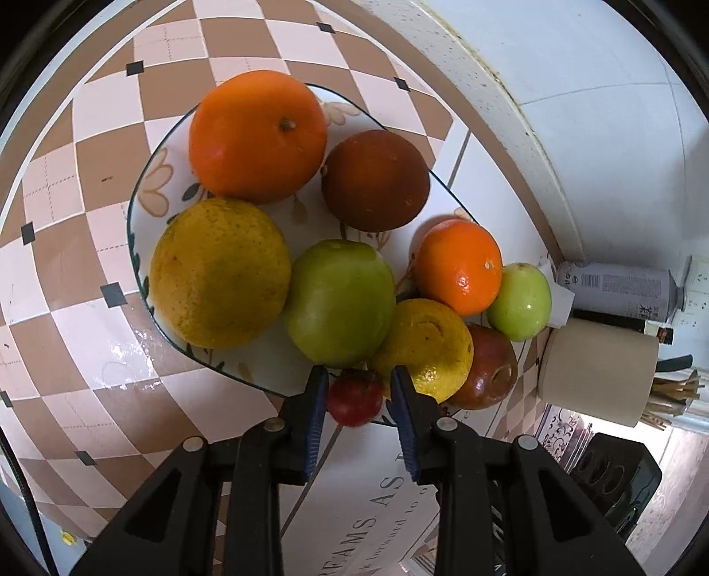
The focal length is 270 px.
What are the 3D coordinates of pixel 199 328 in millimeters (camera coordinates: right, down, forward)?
(-54, 9, 81)

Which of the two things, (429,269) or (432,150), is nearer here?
(429,269)

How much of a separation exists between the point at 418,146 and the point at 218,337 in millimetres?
197

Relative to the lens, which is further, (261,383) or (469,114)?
(469,114)

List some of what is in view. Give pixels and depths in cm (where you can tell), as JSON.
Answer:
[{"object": "yellow citrus", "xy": [426, 346], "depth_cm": 12.9}, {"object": "small red tomato", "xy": [355, 397], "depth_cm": 12.6}, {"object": "tiled wall", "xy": [576, 67]}, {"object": "green apple", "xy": [339, 301], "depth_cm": 10.5}, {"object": "flowered plate", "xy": [151, 195], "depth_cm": 8.8}, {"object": "spray can", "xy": [621, 288]}]

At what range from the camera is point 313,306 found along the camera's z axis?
10.5 centimetres

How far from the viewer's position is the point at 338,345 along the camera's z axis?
0.113m

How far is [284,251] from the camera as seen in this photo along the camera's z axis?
0.315 ft

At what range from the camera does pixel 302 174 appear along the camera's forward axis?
0.103 m

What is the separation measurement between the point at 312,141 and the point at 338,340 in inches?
3.29

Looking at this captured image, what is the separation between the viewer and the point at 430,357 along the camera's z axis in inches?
5.04

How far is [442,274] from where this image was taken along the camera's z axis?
15.3 cm

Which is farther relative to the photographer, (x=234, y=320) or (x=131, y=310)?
(x=131, y=310)

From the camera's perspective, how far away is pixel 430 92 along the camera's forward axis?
190 mm

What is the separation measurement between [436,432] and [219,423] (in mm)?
131

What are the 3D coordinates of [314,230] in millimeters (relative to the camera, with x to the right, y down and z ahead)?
(-24, -40, 149)

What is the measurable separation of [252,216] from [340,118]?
0.094m

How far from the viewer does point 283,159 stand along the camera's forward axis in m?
0.091
